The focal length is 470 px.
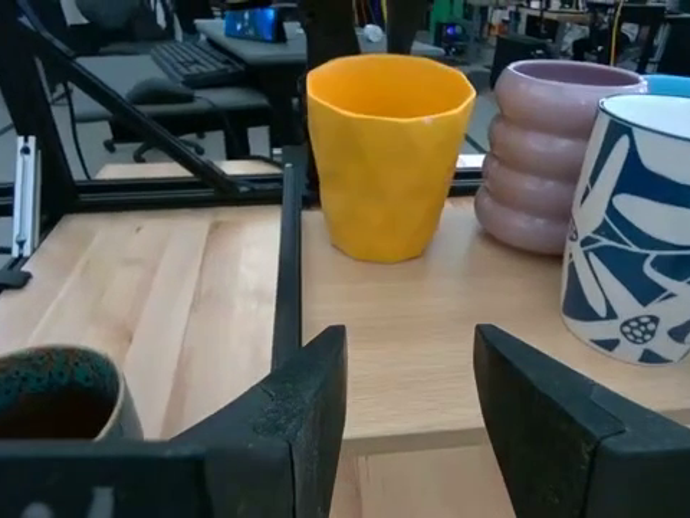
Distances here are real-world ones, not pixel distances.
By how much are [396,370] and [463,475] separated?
165mm

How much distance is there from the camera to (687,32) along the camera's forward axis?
346.7 centimetres

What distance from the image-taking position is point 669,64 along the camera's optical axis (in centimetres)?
363.5

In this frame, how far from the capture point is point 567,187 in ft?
0.853

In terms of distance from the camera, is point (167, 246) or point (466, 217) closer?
point (466, 217)

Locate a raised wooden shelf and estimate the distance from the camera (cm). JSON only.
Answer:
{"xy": [434, 338], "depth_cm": 23.0}

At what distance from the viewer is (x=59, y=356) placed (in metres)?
0.271

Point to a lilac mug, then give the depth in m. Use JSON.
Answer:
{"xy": [546, 151], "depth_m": 0.253}

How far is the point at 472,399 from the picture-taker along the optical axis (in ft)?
0.646

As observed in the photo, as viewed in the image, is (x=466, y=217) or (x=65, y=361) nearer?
(x=65, y=361)

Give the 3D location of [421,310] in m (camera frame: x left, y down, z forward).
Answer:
(-0.042, 0.027, 0.249)

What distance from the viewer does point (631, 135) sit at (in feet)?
0.558

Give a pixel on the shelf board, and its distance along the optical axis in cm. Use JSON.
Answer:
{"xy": [397, 324], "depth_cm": 24.0}

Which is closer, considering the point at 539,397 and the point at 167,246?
the point at 539,397

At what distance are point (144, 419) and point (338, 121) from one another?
27.9cm

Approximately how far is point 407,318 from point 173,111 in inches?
30.60

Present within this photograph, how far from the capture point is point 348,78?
0.905ft

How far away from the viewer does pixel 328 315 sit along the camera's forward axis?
0.245m

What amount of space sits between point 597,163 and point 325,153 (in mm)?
129

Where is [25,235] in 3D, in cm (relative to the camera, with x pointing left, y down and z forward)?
(37.6, -2.8, 56.9)
